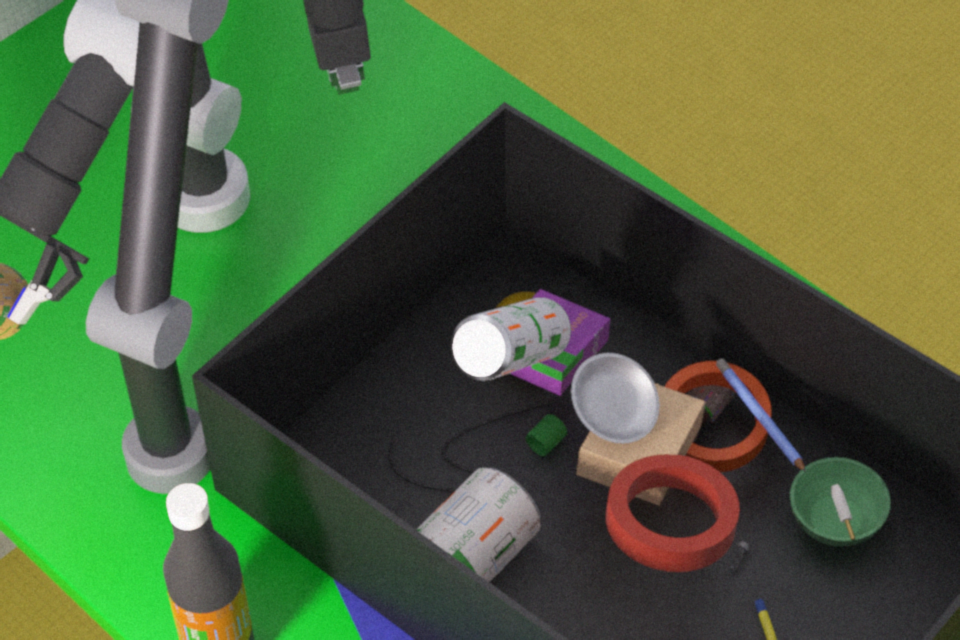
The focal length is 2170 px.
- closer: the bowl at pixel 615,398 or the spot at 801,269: bowl at pixel 615,398
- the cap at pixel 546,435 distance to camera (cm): 191
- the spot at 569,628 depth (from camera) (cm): 182
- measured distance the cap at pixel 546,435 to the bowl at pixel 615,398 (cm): 10
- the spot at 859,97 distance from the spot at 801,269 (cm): 36
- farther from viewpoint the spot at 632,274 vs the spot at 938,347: spot at 938,347
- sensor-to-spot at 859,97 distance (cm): 329
